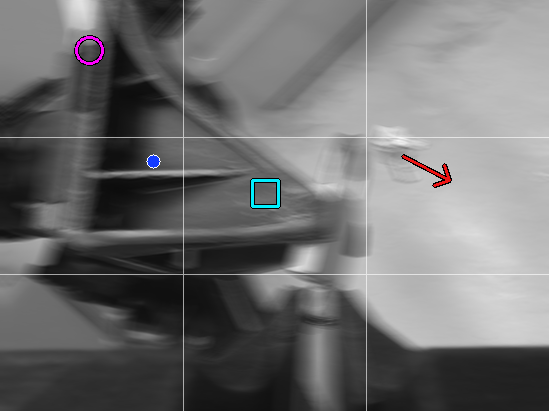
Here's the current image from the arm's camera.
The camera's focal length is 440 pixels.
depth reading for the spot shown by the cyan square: 14.4 cm
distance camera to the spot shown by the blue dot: 16.4 cm
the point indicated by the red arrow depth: 36.3 cm
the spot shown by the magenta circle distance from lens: 18.1 cm
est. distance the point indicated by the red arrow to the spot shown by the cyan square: 26.8 cm
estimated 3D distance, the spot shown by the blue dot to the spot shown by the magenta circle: 5.6 cm
